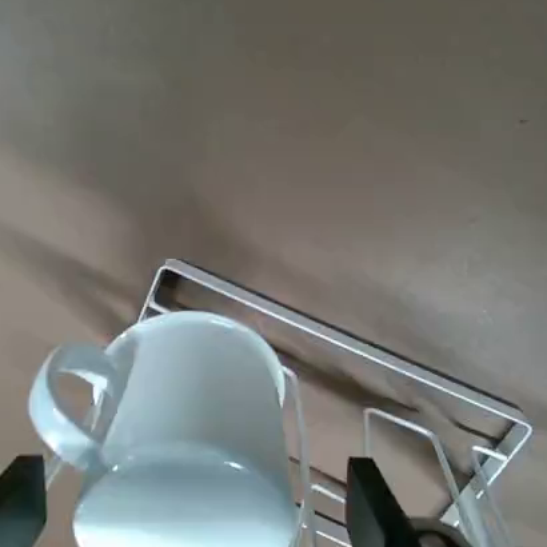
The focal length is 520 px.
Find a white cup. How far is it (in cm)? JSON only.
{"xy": [183, 464], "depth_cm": 14.7}
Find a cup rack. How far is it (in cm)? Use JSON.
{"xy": [415, 370], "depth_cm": 29.7}
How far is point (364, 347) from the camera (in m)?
0.297
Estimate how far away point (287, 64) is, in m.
0.250
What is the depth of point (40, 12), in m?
0.259
